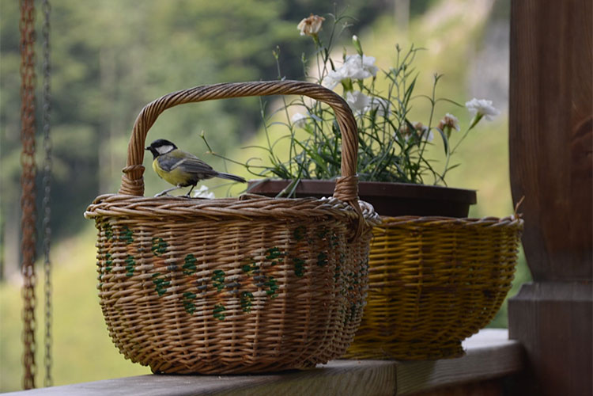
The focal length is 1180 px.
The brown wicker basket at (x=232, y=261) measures 0.35 metres across.
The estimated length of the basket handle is 0.28 metres.
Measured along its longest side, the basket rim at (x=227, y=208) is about 0.34 metres.
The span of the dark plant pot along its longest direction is 0.33 metres.
